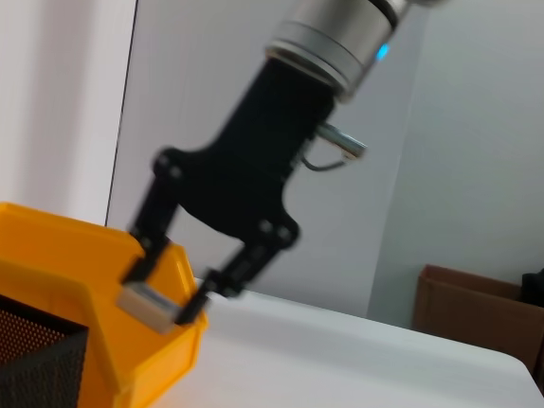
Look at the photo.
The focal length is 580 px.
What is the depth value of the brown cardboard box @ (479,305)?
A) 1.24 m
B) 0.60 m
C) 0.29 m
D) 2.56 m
D) 2.56 m
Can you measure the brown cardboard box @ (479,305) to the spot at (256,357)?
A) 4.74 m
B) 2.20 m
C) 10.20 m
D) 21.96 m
B) 2.20 m
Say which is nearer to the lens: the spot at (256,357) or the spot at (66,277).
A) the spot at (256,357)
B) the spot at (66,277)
B) the spot at (66,277)
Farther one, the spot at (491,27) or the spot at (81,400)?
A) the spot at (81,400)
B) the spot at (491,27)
B) the spot at (491,27)
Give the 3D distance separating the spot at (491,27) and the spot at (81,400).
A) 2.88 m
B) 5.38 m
A) 2.88 m
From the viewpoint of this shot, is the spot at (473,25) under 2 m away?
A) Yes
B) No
B) No
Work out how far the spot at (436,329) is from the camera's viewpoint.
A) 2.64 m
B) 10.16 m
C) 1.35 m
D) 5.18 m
A) 2.64 m
